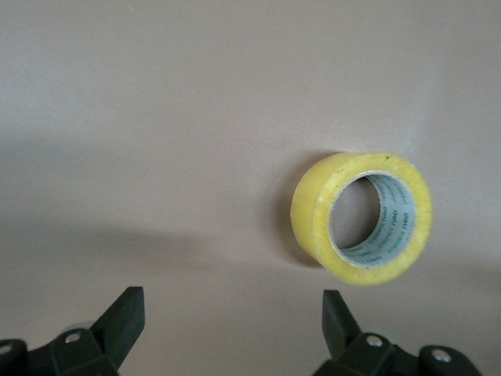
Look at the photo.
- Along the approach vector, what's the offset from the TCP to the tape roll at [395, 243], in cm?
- About 9.0 centimetres.
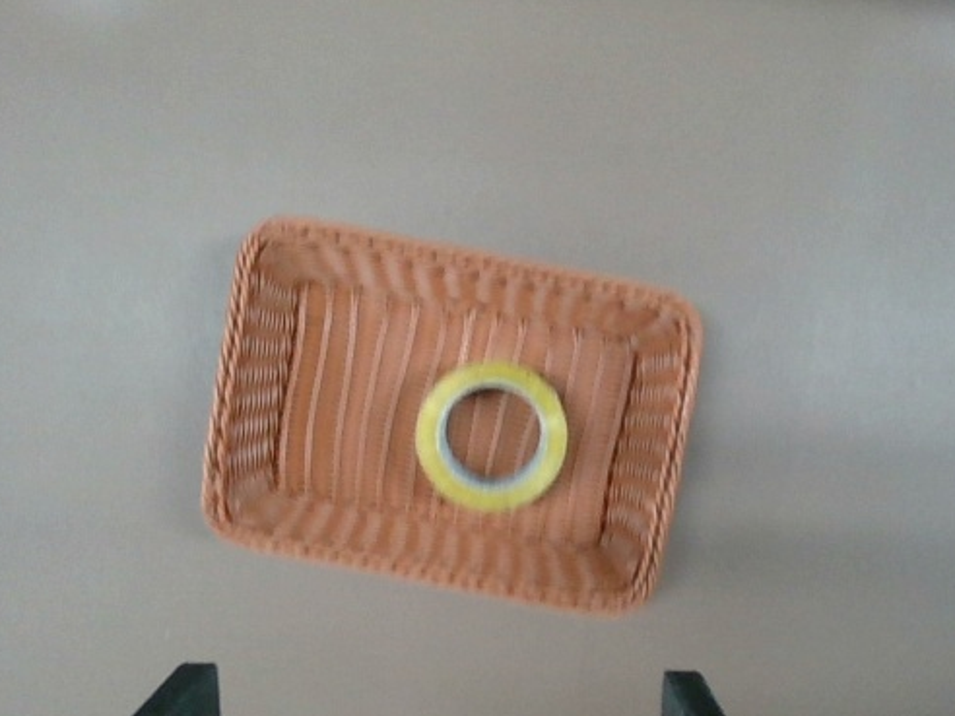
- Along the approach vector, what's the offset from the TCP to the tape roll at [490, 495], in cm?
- About 42.4 centimetres.
